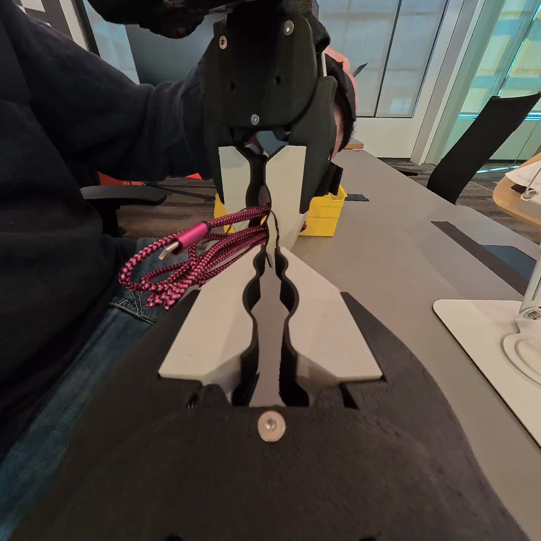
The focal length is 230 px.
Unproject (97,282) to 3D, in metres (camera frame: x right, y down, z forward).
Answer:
(-0.248, 0.018, 0.325)

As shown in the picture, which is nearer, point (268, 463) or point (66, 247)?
point (268, 463)

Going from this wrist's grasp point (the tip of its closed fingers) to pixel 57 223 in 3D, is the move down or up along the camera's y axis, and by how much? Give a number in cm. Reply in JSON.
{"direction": "up", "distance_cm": 4.7}

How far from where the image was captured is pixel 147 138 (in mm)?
336

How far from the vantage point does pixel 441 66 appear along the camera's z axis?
12.892ft

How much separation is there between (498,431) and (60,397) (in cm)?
47.3

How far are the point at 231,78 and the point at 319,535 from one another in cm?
18.8

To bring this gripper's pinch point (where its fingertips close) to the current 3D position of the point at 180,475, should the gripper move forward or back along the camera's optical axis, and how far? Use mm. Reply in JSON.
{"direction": "back", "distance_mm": 110}

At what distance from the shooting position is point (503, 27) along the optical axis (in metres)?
3.57

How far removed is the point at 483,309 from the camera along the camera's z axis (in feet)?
1.15

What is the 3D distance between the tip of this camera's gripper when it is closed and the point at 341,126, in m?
0.11

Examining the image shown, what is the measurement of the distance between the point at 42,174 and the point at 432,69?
5.88 meters

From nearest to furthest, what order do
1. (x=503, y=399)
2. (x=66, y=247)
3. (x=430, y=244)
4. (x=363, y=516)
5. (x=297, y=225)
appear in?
(x=363, y=516), (x=297, y=225), (x=503, y=399), (x=66, y=247), (x=430, y=244)

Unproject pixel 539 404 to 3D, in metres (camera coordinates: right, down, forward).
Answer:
(0.281, 0.140, 0.238)

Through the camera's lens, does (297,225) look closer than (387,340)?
No

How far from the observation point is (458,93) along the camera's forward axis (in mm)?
3871

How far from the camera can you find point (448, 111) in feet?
13.23

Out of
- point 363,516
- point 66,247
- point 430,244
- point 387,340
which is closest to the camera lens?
point 363,516

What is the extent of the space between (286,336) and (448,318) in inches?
14.50

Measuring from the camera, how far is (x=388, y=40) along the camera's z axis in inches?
149.01

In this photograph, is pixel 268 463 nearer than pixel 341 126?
Yes

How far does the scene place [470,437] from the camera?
217mm

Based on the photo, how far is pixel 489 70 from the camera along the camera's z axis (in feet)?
12.66

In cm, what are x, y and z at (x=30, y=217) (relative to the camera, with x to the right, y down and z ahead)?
(-28.4, -6.2, 26.8)

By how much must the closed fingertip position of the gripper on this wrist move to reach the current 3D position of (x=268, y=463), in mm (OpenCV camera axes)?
(-1, 53, -108)

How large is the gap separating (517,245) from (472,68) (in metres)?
5.24

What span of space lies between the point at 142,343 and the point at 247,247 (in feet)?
0.33
